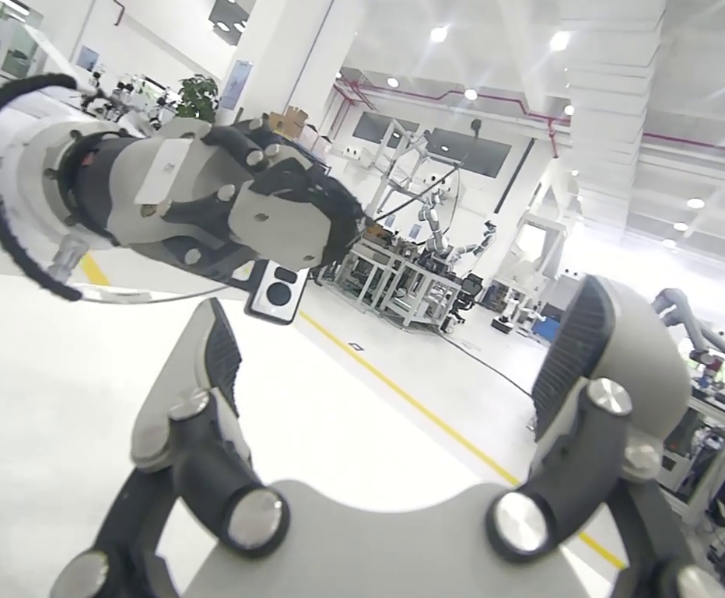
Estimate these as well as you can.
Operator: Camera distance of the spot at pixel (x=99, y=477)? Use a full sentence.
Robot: From the viewpoint of this photo, the spot at pixel (x=99, y=477) is 0.341 metres away.
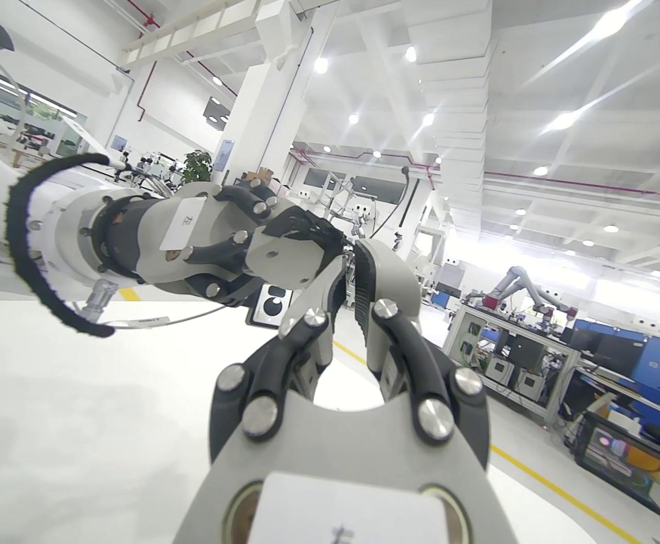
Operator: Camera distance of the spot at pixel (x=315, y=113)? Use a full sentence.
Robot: From the viewpoint of this photo, the spot at pixel (x=315, y=113) is 7.361 metres away.
